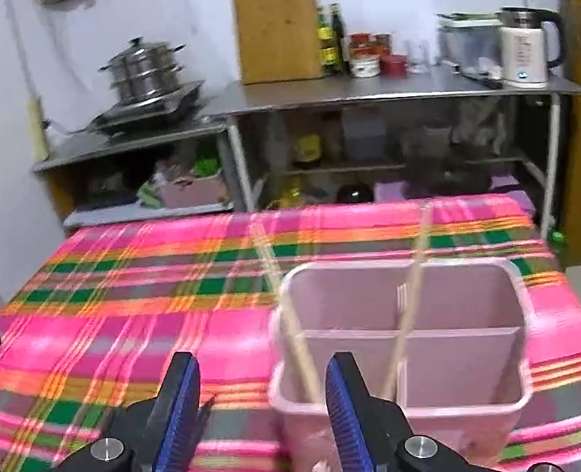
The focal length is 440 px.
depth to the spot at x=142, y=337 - 460 millimeters
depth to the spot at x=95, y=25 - 1555 millimeters
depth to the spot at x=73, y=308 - 527 millimeters
